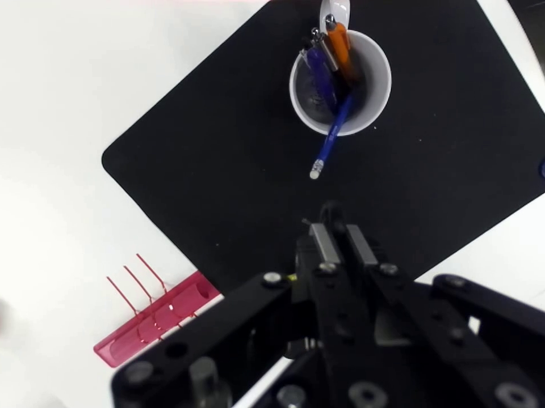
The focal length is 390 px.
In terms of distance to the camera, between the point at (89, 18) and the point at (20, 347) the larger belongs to the point at (20, 347).
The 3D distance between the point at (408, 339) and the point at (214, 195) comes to 38.5 centimeters.
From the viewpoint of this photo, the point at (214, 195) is 46.6 centimeters away.
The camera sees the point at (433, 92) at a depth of 44.0 centimeters.
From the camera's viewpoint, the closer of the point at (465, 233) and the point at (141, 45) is the point at (141, 45).
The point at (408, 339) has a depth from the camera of 9.8 centimeters.
